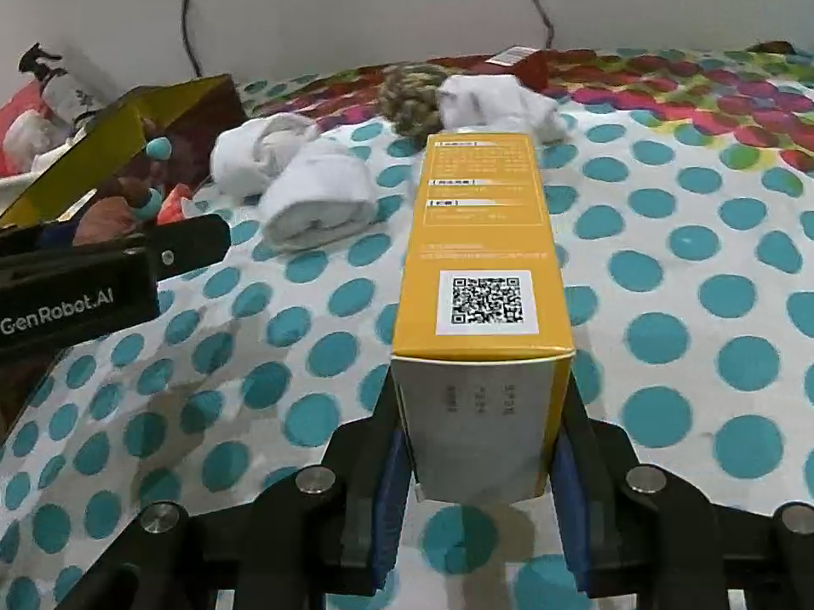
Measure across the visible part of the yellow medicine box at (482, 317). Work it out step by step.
True size ≈ 2.9 cm
Endpoints: (396, 315), (568, 320)
Size in pixels = √((568 - 396)² + (320 - 315)²) = 172 px
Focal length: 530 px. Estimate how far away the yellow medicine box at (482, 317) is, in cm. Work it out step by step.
Distance = focal length · true size / size in pixels = 530 · 2.9 / 172 = 8.9 cm
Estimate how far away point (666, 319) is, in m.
0.193
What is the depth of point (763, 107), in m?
0.298
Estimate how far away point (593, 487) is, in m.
0.075
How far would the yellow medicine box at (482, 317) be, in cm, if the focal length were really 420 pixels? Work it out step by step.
Distance = focal length · true size / size in pixels = 420 · 2.9 / 172 = 7.1 cm
